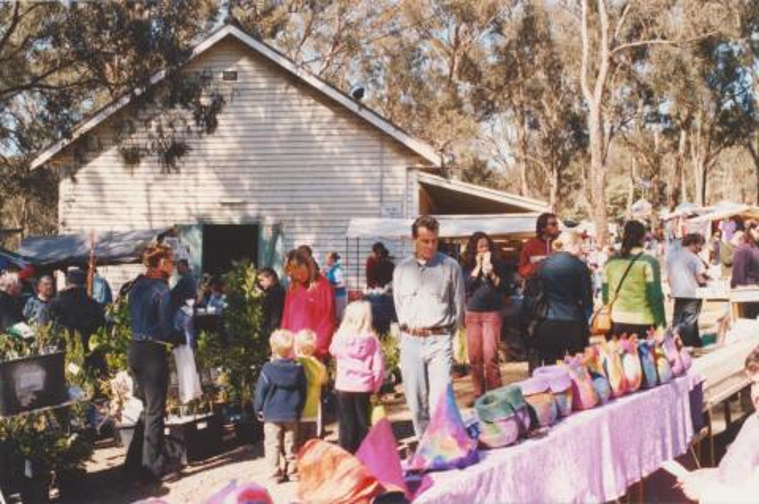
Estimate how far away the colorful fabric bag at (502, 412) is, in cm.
409.0
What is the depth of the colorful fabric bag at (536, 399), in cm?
447.5
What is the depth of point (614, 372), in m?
5.188
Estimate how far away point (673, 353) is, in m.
5.938
